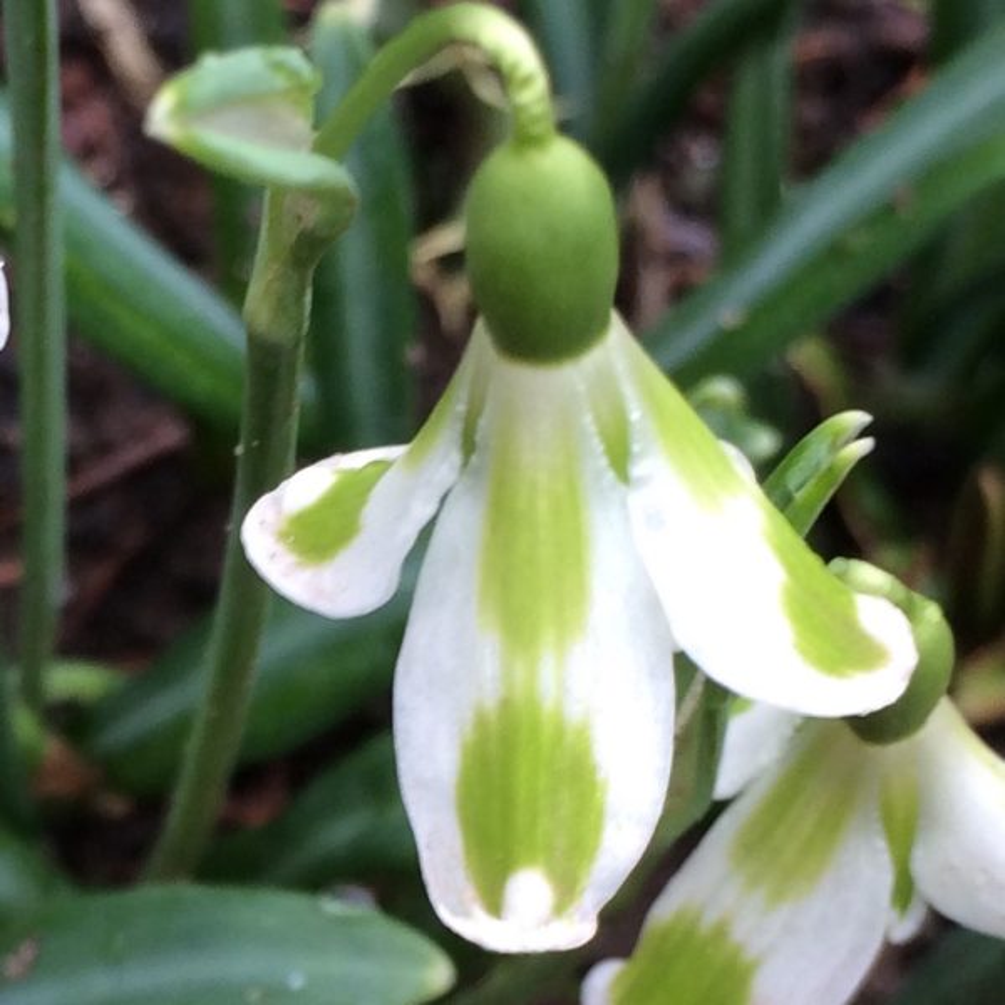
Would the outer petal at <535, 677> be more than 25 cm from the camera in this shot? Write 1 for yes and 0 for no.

0

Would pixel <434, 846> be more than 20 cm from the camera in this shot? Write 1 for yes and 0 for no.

0

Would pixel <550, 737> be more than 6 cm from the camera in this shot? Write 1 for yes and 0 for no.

1

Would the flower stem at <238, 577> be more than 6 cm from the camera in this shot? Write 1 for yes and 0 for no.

1

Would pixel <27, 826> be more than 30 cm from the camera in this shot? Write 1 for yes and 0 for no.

0

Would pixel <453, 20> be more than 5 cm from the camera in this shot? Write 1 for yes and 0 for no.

1

